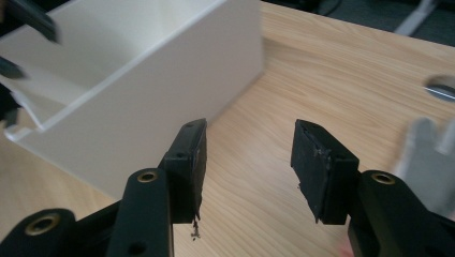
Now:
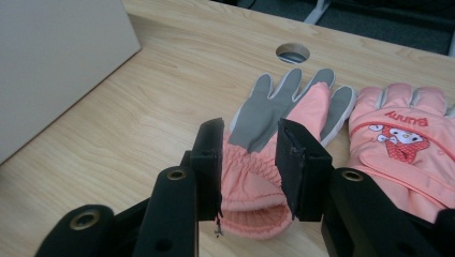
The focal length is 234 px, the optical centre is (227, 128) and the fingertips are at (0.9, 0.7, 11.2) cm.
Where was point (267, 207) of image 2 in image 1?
out of view
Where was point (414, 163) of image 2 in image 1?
out of view
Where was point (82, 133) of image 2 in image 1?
[217, 159]
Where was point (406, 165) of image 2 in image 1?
out of view
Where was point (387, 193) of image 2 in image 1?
out of view
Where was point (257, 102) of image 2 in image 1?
[426, 155]
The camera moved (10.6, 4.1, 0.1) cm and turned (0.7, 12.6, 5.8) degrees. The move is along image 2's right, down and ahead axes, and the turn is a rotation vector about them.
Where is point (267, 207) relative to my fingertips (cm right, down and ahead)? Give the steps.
In image 1: out of view, so can't triangulate
Depth by eye ≈ 18.5 cm
Right of the camera = (x − centre x) × depth / focal length = (267 − 227) × 18.5 / 234 = 3.2 cm
Down from the camera = (y − centre y) × depth / focal length = (207 − 128) × 18.5 / 234 = 6.2 cm
Offset = (right, down, depth) − fingertips = (3.2, 6.2, 18.5) − (0.9, 0.7, 11.2) = (2.3, 5.5, 7.3) cm
Between the fingers? no
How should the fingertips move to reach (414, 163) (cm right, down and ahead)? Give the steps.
In image 1: out of view, so can't triangulate
Depth by eye ≈ 19.3 cm
Right of the camera ≈ 15.7 cm
Down from the camera ≈ 2.9 cm
Offset = (right, down, depth) − fingertips = (15.7, 2.9, 19.3) − (0.9, 0.7, 11.2) = (14.8, 2.2, 8.1) cm
Between the fingers? no
